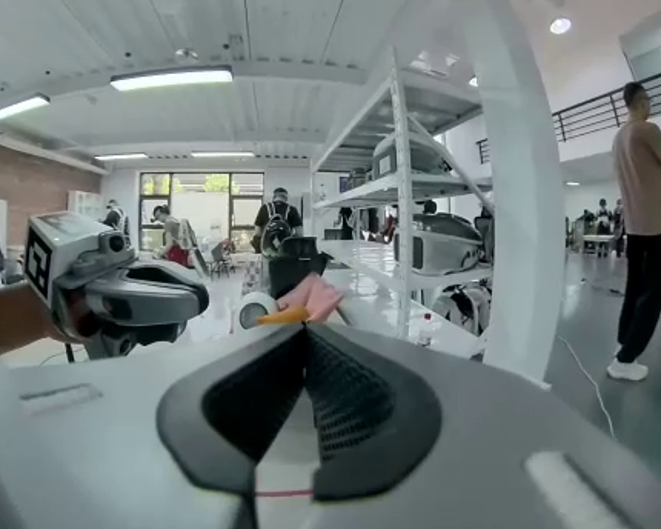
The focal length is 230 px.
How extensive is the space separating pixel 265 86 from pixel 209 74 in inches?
39.58

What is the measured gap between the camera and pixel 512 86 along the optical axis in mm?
638

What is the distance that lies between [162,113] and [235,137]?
1.302 metres

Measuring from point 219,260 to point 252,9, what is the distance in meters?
4.199

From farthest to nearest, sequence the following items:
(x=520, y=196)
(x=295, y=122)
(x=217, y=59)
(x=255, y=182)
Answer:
(x=255, y=182)
(x=295, y=122)
(x=217, y=59)
(x=520, y=196)

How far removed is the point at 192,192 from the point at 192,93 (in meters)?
2.468

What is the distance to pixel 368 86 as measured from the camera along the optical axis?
203.3 cm

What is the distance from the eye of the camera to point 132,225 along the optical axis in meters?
4.007

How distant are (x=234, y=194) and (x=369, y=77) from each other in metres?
3.397

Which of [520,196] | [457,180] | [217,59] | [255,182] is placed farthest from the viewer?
[255,182]

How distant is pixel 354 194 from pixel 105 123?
426.3 cm

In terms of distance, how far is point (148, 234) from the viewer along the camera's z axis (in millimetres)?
4111

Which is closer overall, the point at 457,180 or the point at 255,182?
the point at 457,180

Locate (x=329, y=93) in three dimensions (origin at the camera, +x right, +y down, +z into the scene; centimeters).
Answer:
(2.5, -215.9, 243.7)

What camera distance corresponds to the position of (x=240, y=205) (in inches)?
170.77

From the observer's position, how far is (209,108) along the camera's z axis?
2.525 meters

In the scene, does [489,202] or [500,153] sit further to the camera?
[489,202]

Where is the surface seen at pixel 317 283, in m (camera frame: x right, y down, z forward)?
(-0.094, 0.141, 1.702)

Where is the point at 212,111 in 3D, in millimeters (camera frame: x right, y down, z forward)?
(-1706, -2159, 2617)

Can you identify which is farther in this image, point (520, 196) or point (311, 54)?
point (311, 54)

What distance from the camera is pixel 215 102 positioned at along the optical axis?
2.397 metres

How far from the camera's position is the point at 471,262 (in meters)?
1.028

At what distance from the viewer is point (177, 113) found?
2.490 meters
